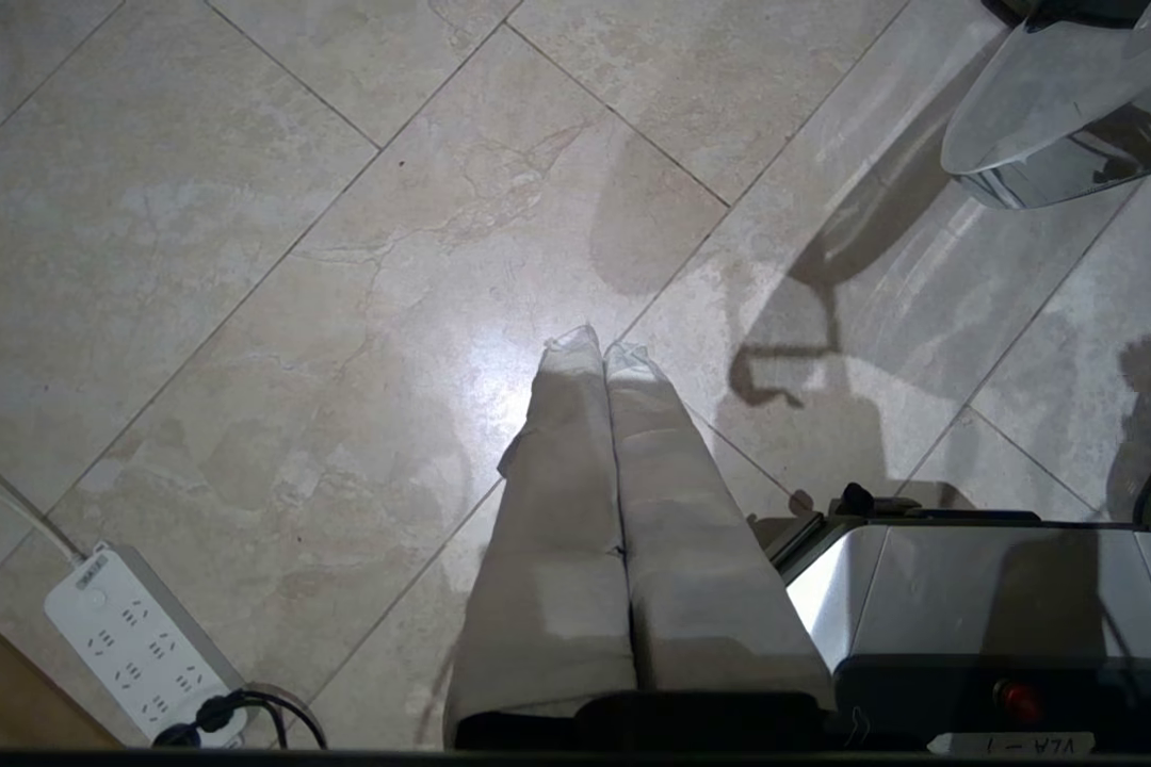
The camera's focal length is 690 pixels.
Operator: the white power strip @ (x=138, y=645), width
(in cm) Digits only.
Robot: 11
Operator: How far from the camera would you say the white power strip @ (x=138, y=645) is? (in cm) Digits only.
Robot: 70
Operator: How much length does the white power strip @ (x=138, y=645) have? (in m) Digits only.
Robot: 0.19
